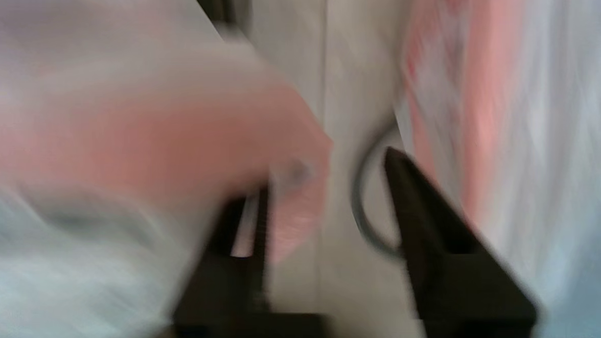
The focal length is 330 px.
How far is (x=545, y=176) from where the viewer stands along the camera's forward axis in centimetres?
19.3

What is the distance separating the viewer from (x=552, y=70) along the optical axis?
0.181 metres

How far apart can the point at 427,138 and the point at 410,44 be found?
0.312 ft

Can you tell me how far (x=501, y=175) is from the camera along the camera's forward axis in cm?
19.1

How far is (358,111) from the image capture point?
369 millimetres

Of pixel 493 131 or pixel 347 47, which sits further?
pixel 347 47

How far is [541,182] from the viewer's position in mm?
193

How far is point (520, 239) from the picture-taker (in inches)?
8.04

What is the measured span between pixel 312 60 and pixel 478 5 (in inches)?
7.45

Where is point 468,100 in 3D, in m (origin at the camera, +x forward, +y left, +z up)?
(0.188, -0.097, 0.040)

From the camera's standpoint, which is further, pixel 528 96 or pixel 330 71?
pixel 330 71

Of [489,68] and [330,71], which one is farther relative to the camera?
[330,71]

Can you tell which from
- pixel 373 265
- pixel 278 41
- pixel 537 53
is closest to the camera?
pixel 537 53

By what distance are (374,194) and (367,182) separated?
22 millimetres

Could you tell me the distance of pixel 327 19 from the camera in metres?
0.325

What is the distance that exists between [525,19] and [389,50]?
17.2 centimetres

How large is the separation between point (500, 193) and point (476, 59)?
79mm

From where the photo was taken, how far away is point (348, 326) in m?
0.550

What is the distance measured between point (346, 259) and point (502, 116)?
0.337 meters

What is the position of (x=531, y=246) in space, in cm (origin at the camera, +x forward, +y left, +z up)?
(20.9, -14.9, -5.0)

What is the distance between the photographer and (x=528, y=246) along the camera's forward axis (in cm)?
20.8

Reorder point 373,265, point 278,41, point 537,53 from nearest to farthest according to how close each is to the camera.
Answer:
point 537,53
point 278,41
point 373,265

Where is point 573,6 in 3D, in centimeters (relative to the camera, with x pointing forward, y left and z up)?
(17.6, -14.9, 8.9)
